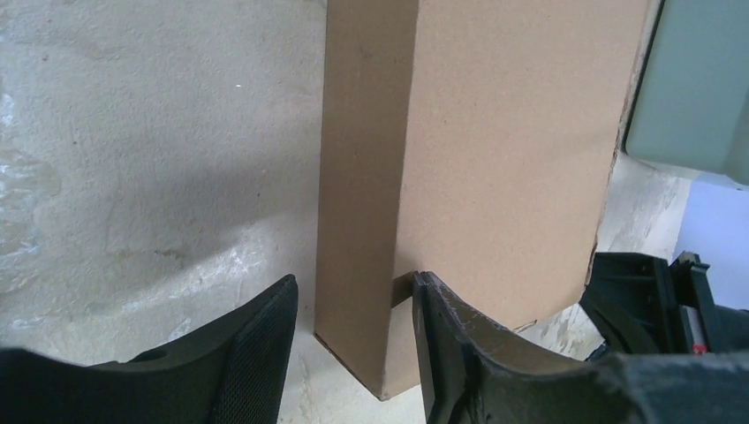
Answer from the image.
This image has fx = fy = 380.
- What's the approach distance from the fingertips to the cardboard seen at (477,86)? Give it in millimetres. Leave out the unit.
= 54
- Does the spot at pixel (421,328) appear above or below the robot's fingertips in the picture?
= below
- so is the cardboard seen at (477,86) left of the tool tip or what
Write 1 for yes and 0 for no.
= 0
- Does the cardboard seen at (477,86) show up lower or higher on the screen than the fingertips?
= higher
